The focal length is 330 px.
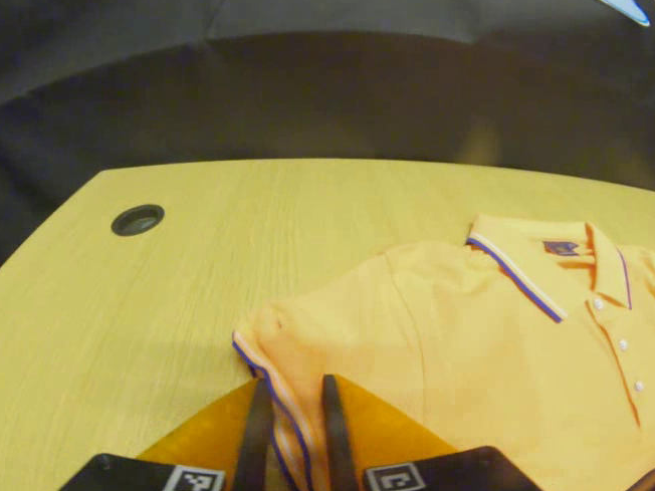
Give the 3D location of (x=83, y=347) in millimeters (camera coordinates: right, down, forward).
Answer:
(-153, 76, 152)

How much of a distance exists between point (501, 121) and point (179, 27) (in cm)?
43.0

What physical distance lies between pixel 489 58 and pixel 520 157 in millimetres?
165

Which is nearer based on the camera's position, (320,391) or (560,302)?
(320,391)

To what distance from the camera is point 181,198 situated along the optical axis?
0.313 metres

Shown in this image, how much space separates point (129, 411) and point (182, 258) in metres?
0.143

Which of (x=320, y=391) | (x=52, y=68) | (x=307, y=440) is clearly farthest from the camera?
(x=52, y=68)

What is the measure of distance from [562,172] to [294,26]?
0.445m

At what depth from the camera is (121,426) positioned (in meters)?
0.116

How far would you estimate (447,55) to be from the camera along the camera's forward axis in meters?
0.297

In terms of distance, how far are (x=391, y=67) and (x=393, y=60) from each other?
10 mm

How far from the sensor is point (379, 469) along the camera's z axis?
67 mm

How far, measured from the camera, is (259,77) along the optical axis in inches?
12.85

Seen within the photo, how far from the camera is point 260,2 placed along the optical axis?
26.1 cm

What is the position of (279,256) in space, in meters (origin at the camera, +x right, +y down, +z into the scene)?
(-0.036, 0.010, 0.243)

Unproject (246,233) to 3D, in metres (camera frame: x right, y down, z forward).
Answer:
(-0.068, -0.012, 0.266)

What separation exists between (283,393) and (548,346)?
16.9cm

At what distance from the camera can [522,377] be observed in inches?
5.98

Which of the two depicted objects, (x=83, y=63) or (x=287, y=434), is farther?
(x=83, y=63)

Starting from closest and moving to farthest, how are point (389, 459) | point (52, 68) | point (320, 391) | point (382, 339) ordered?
point (389, 459) < point (320, 391) < point (382, 339) < point (52, 68)

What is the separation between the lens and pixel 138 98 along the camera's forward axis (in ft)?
1.093

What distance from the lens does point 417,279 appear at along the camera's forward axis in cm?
21.5

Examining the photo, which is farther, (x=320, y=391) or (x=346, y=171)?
(x=346, y=171)
